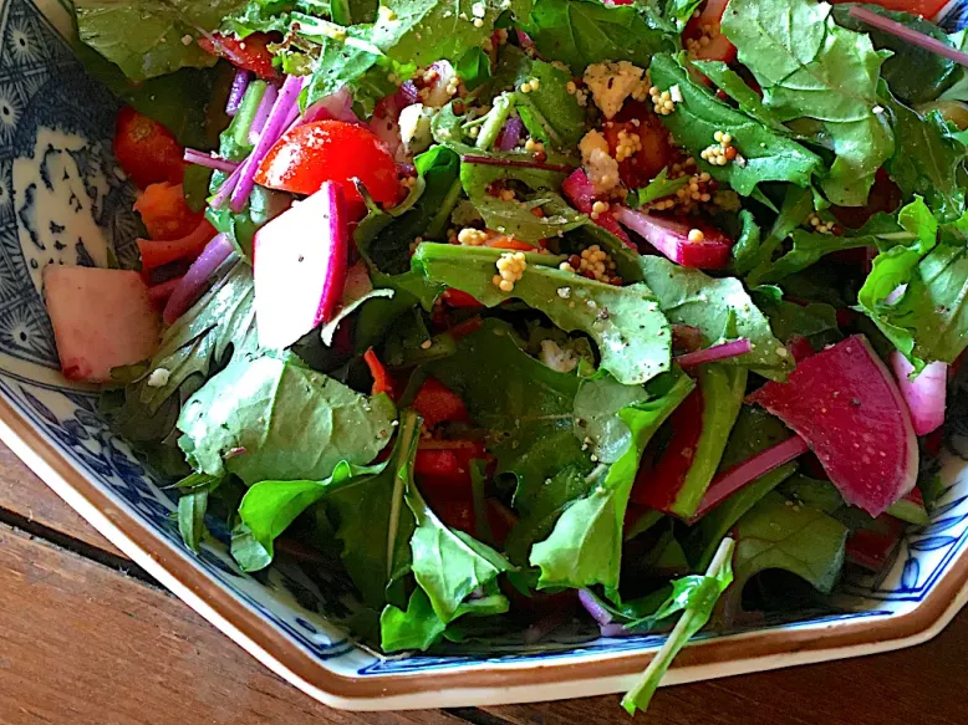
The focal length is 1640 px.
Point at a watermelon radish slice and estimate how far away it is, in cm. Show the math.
Location: (850, 422)
Opposite edges: (808, 356), (900, 498)
Size in the image = √((900 - 808)² + (498 - 356)²) = 169 px
True size ≈ 3.2 cm
Distance from the camera = focal length × true size / size in the image = 1640 × 3.2 / 169 = 31.1 cm
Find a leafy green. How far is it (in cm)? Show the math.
Location: (565, 305)
Opposite edges: (418, 248), (671, 347)
Size in the image = √((671 - 418)² + (347 - 248)²) = 272 px
True size ≈ 5.0 cm
Distance from the camera = focal length × true size / size in the image = 1640 × 5.0 / 272 = 30.1 cm
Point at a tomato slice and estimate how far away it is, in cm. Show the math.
Location: (332, 163)
Opposite edges: (265, 154), (398, 173)
Size in the image = √((398 - 265)² + (173 - 154)²) = 134 px
True size ≈ 2.7 cm
Distance from the camera = focal length × true size / size in the image = 1640 × 2.7 / 134 = 33.0 cm
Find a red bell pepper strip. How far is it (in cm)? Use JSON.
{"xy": [891, 1], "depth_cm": 37.0}
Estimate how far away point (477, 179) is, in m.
0.318
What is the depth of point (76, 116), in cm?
35.8
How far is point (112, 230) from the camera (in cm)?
35.9
